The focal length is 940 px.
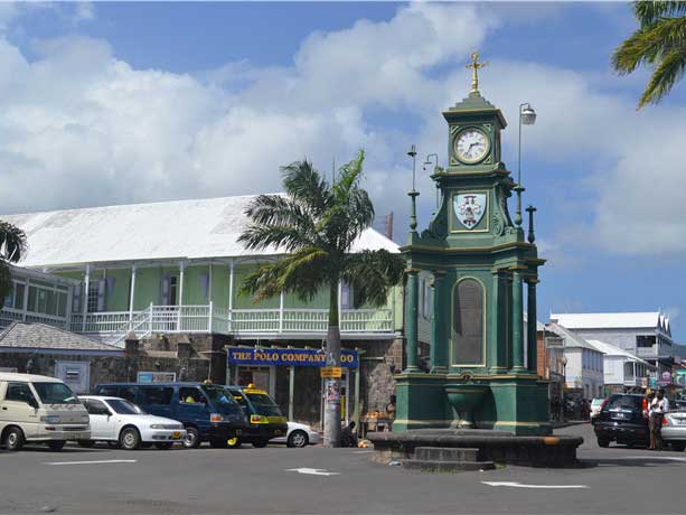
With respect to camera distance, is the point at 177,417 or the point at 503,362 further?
the point at 177,417

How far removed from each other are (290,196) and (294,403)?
976 cm

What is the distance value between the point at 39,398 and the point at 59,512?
11.0 metres

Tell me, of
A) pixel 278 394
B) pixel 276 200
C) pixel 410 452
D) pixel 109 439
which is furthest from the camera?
pixel 278 394

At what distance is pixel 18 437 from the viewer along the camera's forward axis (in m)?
20.8

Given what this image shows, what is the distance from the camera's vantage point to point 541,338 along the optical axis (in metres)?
63.5

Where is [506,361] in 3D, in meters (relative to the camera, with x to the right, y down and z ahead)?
(3.26, 2.07, 18.75)

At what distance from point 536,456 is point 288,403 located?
19147 mm

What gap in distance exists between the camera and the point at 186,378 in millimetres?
32969

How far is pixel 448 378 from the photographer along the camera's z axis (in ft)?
61.6

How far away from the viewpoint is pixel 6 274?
2655cm

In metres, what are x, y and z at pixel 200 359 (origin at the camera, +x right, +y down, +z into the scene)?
(-5.09, 3.67, 33.63)

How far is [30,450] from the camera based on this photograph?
21.3 meters

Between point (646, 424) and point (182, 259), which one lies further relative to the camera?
point (182, 259)

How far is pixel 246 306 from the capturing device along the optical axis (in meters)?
37.7

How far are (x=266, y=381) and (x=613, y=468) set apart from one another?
19.8m

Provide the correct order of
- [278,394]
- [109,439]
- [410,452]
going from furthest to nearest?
[278,394]
[109,439]
[410,452]

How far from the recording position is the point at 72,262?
37.9m

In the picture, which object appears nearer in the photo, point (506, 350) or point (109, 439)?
point (506, 350)

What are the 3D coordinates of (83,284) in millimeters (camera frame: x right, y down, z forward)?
(-10697, 1129, 38688)

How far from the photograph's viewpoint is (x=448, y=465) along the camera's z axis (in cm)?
1586

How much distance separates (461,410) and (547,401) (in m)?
1.87

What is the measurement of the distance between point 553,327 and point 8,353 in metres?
48.7
